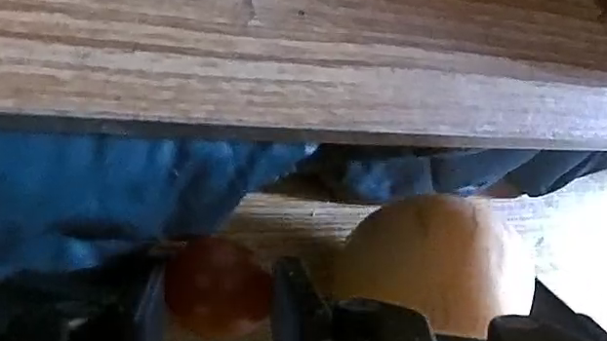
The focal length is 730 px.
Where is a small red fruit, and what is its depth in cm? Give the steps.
Pixel: (219, 289)
Endpoints: (218, 236), (218, 337)
Size in pixels = 337 - 236 = 101 px
Actual size ≈ 2.2 cm
Distance = focal length * actual size / size in pixels = 730 * 2.2 / 101 = 15.9 cm
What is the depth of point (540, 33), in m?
0.153
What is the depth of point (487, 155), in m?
0.195
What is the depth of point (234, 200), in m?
0.147
